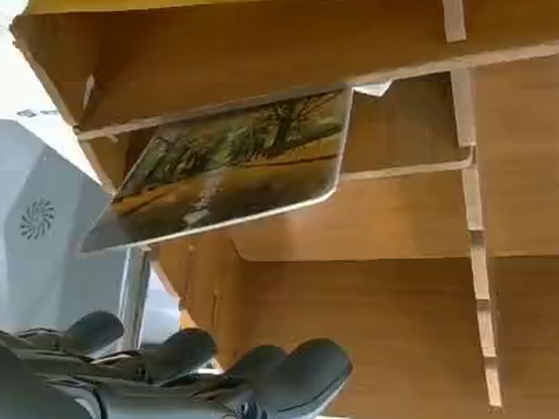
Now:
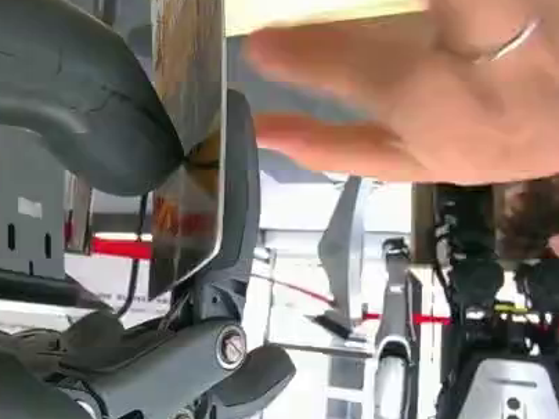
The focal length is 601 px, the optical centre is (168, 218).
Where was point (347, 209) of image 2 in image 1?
hidden
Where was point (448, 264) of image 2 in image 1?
out of view
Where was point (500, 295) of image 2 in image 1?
out of view
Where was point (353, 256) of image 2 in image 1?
hidden
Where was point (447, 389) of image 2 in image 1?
out of view
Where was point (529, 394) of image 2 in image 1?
out of view
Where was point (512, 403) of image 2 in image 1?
out of view
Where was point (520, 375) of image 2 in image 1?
out of view
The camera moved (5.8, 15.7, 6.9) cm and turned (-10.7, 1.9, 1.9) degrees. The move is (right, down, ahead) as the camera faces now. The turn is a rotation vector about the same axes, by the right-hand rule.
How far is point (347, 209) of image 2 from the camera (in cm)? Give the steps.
In image 1: hidden, so can't triangulate
Estimated depth ≈ 337.5 cm
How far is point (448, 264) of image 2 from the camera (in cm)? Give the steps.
In image 1: out of view, so can't triangulate
Estimated depth ≈ 166.6 cm
